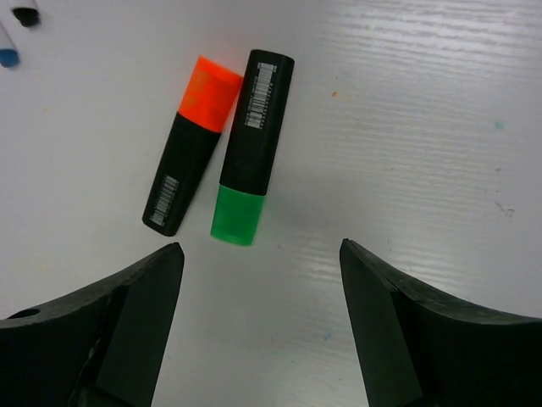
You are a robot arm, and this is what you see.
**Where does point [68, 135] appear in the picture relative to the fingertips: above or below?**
Point [68, 135] appears above the fingertips in the picture.

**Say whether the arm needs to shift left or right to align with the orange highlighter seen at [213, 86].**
For the orange highlighter seen at [213, 86], it's left.

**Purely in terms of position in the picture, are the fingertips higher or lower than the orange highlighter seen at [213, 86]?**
The fingertips are lower in the picture.

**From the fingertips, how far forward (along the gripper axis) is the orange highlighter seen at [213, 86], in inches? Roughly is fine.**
3in ahead.

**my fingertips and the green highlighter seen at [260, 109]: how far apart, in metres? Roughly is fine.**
approx 0.07m

